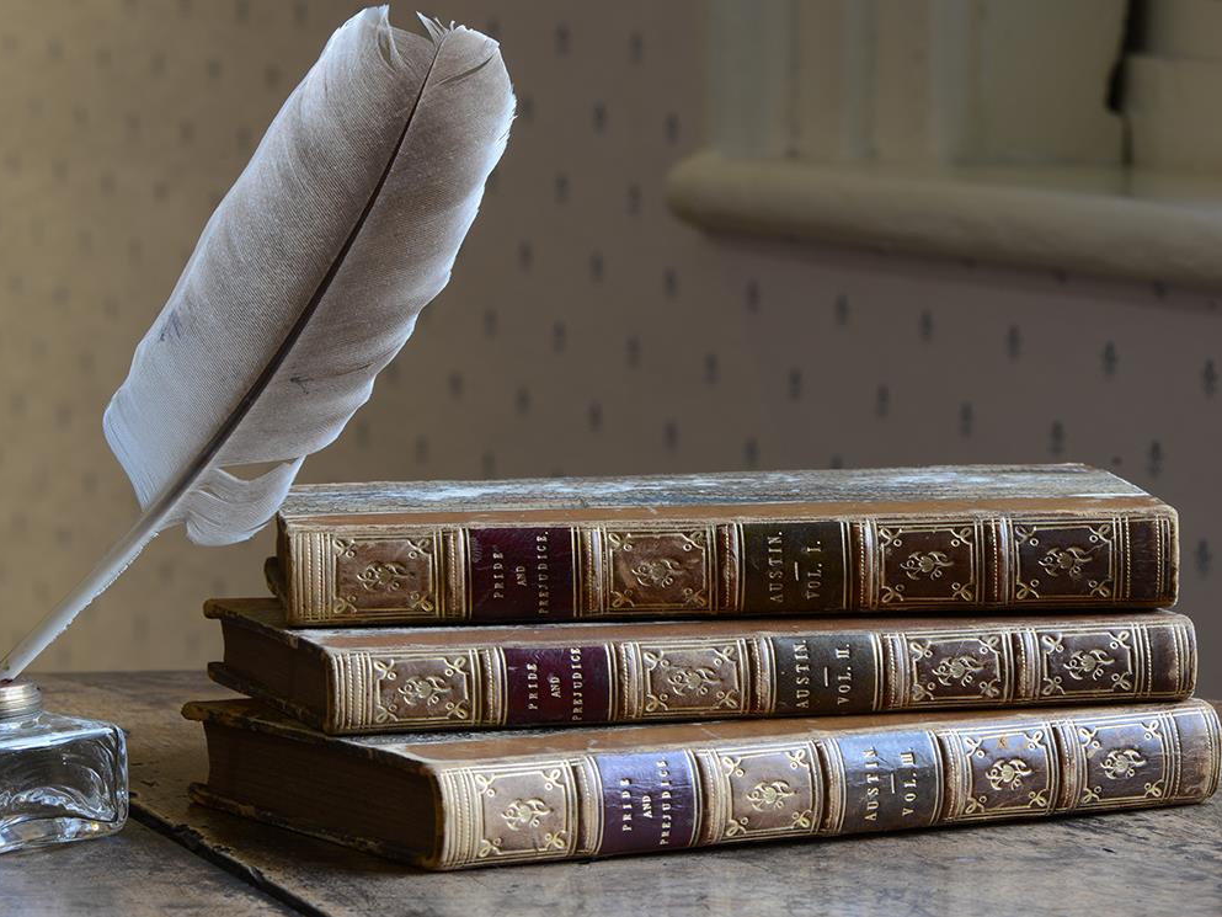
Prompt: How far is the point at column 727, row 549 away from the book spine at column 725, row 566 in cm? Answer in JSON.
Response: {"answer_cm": 0.3}

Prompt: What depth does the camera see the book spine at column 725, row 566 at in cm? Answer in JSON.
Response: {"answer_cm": 66.5}

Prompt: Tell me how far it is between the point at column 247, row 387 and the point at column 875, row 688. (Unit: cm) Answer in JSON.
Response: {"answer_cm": 13.4}

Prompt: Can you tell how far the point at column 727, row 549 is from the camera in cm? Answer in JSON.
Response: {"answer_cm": 66.5}

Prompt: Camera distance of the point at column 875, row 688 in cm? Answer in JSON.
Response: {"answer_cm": 66.7}

